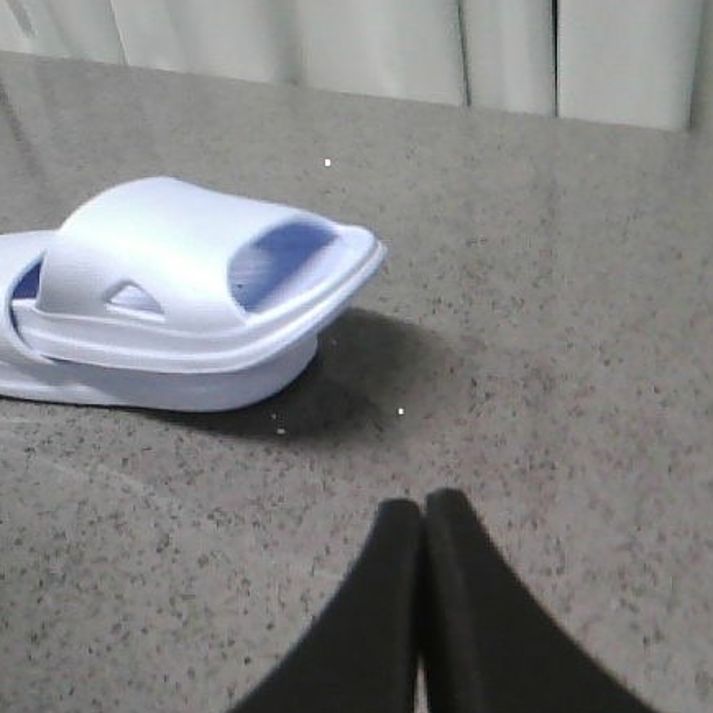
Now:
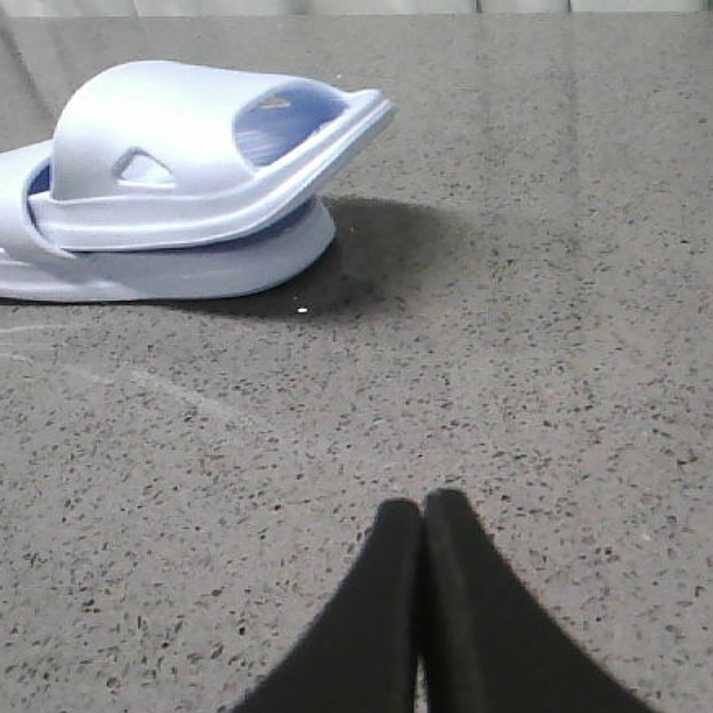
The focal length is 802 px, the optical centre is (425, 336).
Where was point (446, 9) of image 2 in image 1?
[435, 94]
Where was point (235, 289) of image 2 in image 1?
[215, 406]
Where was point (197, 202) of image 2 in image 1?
[187, 334]
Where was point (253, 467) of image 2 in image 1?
[225, 613]
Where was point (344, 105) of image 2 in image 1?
[336, 236]
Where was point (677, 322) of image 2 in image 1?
[648, 483]
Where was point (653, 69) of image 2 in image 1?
[633, 191]
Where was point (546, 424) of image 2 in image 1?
hidden
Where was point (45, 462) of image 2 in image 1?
[12, 588]
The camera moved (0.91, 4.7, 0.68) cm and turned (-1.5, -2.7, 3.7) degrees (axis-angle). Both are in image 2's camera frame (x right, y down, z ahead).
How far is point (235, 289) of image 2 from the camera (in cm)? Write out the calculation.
Same point in image 1: (215, 406)
Lens distortion: small
Corrected for the turn = (215, 406) rotated by (1.5, 2.7, -3.7) degrees = (259, 396)
Parallax in y = 396 - 289 = 107 px
Pixels from centre = 396 - 336 = 60 px
Depth = (focal length × move down - pixels from centre × move ahead) / parallax = (802 × 4.7 - 60 × 0.68) / 107 = (3769.4 - 40.8) / 107 = 3728.6 / 107 = 34.8 cm
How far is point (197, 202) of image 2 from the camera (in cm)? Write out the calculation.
Same point in image 1: (187, 334)
Lens distortion: small
Corrected for the turn = (187, 334) rotated by (1.5, 2.7, -3.7) degrees = (227, 327)
Parallax in y = 327 - 202 = 125 px
Pixels from centre = 327 - 336 = -9 px
Depth = (focal length × move down - pixels from centre × move ahead) / parallax = (802 × 4.7 - (-9) × 0.68) / 125 = (3769.4 - (-6.12)) / 125 = 3775.52 / 125 = 30.2 cm
